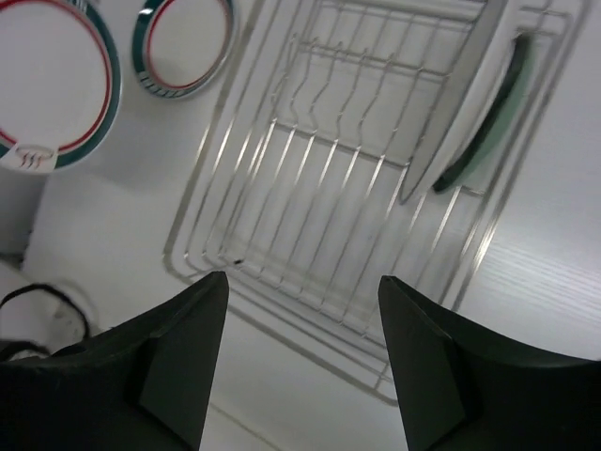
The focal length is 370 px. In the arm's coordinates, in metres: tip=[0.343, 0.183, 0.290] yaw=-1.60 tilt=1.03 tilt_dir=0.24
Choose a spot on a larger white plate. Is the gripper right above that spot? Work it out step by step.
Larger white plate: at (466, 89)
Where the gripper would land: (410, 276)
Error right in the image: about 0.068 m
Error up in the image: about 0.118 m
Image right, in the arm's axes = (cos(yaw), sin(yaw)) = (cos(-1.60), sin(-1.60)) = (-0.029, -1.000)
Image up, in the arm's axes = (-sin(yaw), cos(yaw)) = (1.000, -0.029)
Move = error right * image right + error up * image up = 0.068 * (-0.029, -1.000) + 0.118 * (1.000, -0.029) = (0.116, -0.071) m
New position = tip + move = (0.343, 0.183) + (0.116, -0.071) = (0.459, 0.112) m
Length of the move = sqrt(0.116^2 + (-0.071)^2) = 0.136 m
Lined up (within 0.02 m)? 0.136 >= 0.02, so no
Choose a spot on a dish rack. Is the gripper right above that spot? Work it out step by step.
Dish rack: at (332, 84)
Where the gripper would land: (410, 276)
Error right in the image: about -0.086 m
Error up in the image: about 0.246 m
Image right, in the arm's axes = (cos(yaw), sin(yaw)) = (cos(-1.60), sin(-1.60)) = (-0.029, -1.000)
Image up, in the arm's axes = (-sin(yaw), cos(yaw)) = (1.000, -0.029)
Move = error right * image right + error up * image up = -0.086 * (-0.029, -1.000) + 0.246 * (1.000, -0.029) = (0.248, 0.079) m
New position = tip + move = (0.343, 0.183) + (0.248, 0.079) = (0.591, 0.262) m
Length of the move = sqrt(0.248^2 + 0.079^2) = 0.260 m
Lined up (within 0.02 m)? 0.260 >= 0.02, so no
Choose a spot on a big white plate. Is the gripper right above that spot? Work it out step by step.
Big white plate: at (61, 75)
Where the gripper would land: (410, 276)
Error right in the image: about -0.337 m
Error up in the image: about 0.222 m
Image right, in the arm's axes = (cos(yaw), sin(yaw)) = (cos(-1.60), sin(-1.60)) = (-0.029, -1.000)
Image up, in the arm's axes = (-sin(yaw), cos(yaw)) = (1.000, -0.029)
Move = error right * image right + error up * image up = -0.337 * (-0.029, -1.000) + 0.222 * (1.000, -0.029) = (0.232, 0.331) m
New position = tip + move = (0.343, 0.183) + (0.232, 0.331) = (0.575, 0.514) m
Length of the move = sqrt(0.232^2 + 0.331^2) = 0.404 m
Lined up (within 0.02 m)? 0.404 >= 0.02, so no
